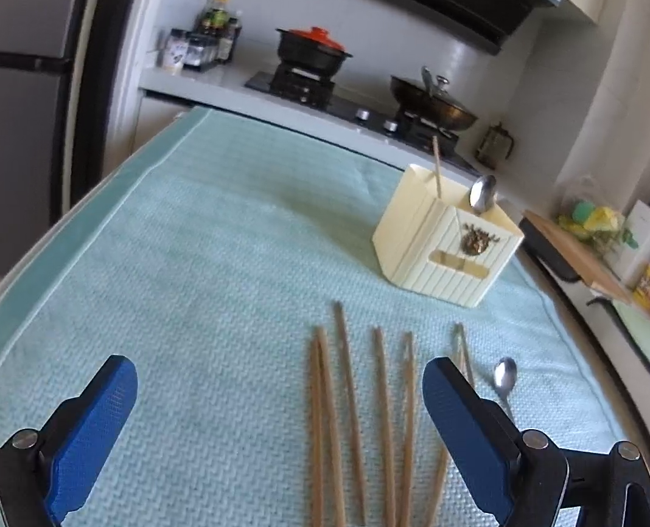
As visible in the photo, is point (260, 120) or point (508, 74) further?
point (508, 74)

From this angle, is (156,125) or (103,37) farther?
(156,125)

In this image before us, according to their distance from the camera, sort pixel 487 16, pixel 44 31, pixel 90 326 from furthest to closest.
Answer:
pixel 487 16, pixel 44 31, pixel 90 326

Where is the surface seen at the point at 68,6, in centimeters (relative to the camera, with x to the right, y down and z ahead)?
(-57.6, -61.0, 56.8)

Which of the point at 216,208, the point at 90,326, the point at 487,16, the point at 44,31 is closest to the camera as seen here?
the point at 90,326

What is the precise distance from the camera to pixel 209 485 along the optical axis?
0.631 ft

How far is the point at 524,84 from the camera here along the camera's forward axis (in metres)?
1.284

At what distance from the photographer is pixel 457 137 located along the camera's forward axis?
1143mm

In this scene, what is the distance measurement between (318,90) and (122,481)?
1.095 m

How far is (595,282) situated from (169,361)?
2.592 feet

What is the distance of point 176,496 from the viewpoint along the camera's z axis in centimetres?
17.7

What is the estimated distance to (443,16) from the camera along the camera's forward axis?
1114mm

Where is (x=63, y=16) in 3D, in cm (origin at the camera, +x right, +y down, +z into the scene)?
(-59.4, -59.3, 58.0)

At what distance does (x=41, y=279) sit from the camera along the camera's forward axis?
0.253 meters

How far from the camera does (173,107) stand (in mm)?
809

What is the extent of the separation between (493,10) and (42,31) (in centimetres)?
142.4

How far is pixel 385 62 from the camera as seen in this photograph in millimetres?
1292

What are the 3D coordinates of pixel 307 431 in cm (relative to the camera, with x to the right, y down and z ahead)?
(-1.1, 12.3, 25.6)

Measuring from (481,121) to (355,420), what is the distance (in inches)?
59.14

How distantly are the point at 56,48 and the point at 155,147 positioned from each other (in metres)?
0.497

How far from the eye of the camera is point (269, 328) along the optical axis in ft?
1.082

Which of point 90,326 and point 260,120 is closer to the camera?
point 90,326

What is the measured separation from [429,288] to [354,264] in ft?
0.340
